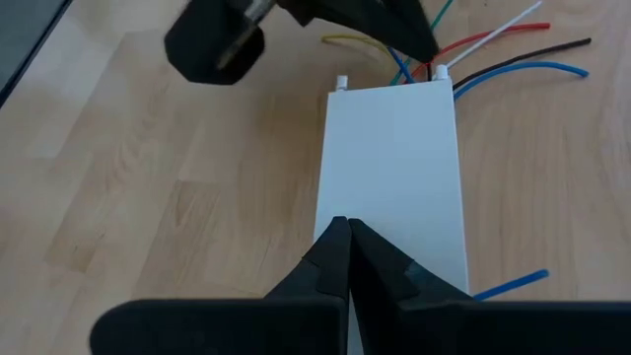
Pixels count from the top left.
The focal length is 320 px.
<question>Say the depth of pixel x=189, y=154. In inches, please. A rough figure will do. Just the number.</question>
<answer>9</answer>
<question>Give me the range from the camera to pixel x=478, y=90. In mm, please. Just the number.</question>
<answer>210</answer>
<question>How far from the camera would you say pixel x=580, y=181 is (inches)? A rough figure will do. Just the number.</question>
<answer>7</answer>
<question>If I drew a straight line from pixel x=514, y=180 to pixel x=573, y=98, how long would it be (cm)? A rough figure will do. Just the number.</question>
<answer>7</answer>
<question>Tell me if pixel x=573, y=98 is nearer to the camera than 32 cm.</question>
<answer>Yes.</answer>
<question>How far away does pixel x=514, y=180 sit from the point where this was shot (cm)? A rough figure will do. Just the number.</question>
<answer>18</answer>
